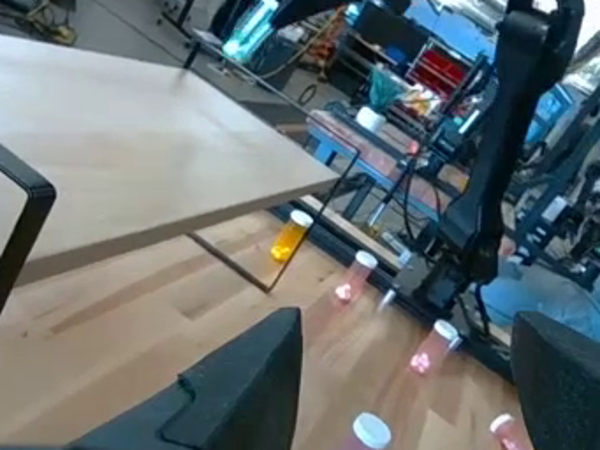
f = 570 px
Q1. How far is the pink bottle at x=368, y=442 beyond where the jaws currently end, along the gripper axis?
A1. It's 20.8 cm.

